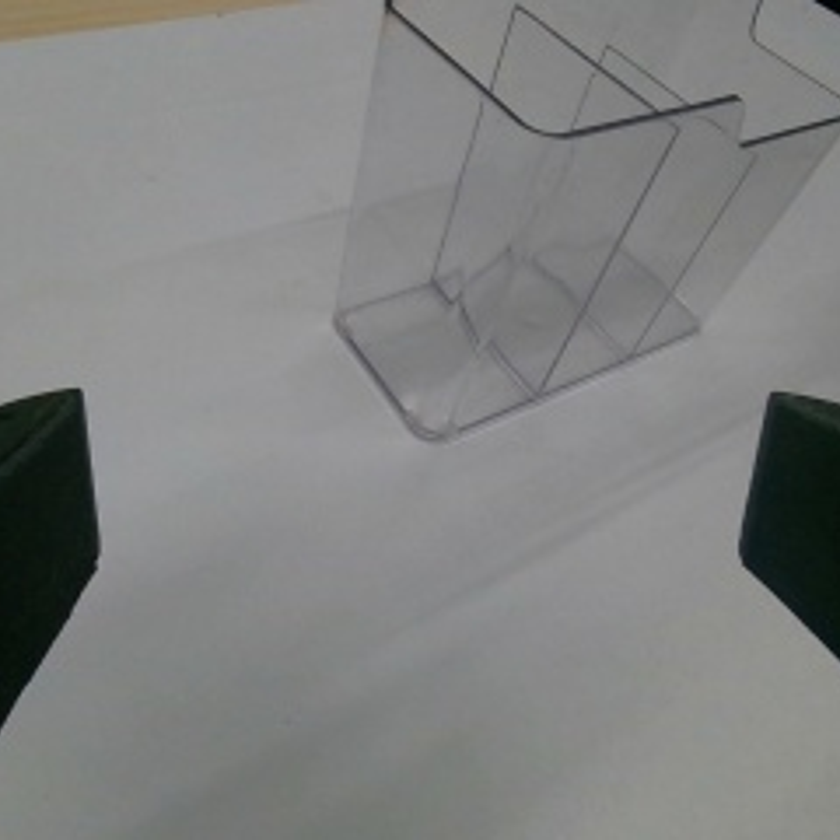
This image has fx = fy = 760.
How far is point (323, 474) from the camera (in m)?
0.211
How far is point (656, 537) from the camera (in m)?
0.217
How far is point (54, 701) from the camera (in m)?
0.164
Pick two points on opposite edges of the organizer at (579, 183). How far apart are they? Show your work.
True span ≈ 12.8 cm
Opposite edges: (351, 220), (775, 220)
Apparent span = 775 - 351 = 424 px
